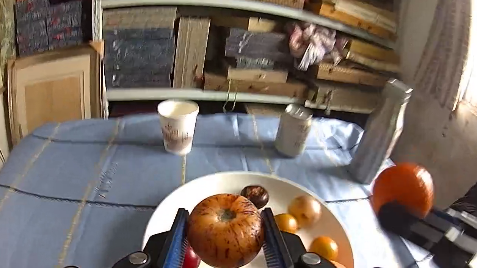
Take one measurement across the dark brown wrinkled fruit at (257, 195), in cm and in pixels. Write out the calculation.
Actual size ≈ 3.9 cm
Opposite edges: (246, 186), (267, 203)
Size in pixels = √((267 − 246)² + (203 − 186)²) = 27 px
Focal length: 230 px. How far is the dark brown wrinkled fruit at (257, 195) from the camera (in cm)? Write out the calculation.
Distance = focal length × actual size / size in pixels = 230 × 3.9 / 27 = 33.2 cm
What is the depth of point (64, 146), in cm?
40.6
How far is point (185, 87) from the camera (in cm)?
126.0
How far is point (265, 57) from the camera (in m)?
1.188
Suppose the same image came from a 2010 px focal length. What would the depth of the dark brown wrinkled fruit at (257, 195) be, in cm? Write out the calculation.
Distance = focal length × actual size / size in pixels = 2010 × 3.9 / 27 = 290.3 cm
